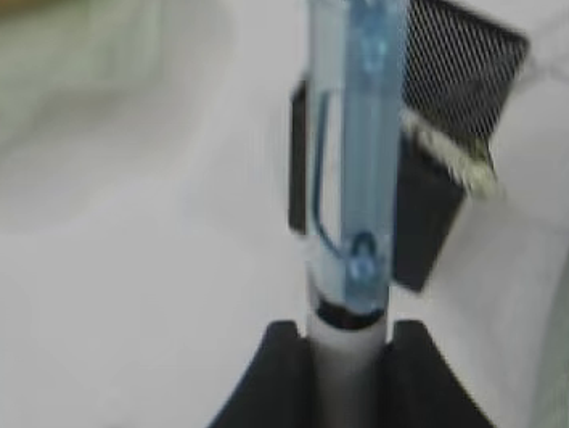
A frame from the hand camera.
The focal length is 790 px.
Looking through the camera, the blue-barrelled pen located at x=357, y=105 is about 9.5 centimetres away.
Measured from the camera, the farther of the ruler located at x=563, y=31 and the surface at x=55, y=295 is the ruler located at x=563, y=31.
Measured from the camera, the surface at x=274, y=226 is 38.7 centimetres away.
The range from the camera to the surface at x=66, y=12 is 43.0 centimetres.
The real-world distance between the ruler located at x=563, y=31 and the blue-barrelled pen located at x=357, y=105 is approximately 38.4 centimetres.
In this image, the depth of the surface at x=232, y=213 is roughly 39.0 centimetres.
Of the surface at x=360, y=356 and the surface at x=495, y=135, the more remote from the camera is the surface at x=495, y=135.
